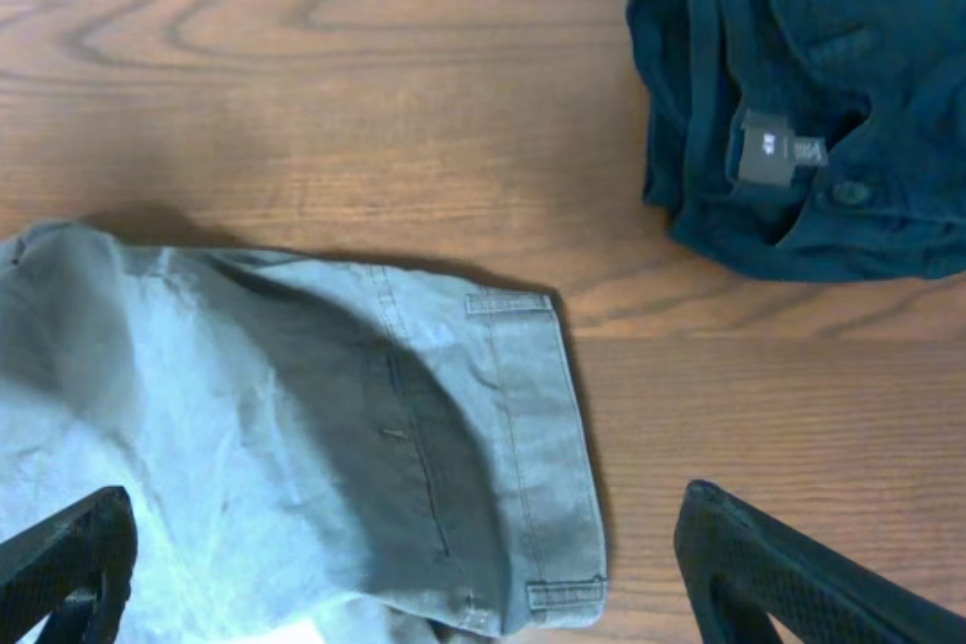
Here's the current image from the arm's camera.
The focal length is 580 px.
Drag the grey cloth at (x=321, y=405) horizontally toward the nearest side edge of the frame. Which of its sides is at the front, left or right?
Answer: left
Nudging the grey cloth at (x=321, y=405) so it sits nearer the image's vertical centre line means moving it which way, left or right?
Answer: right
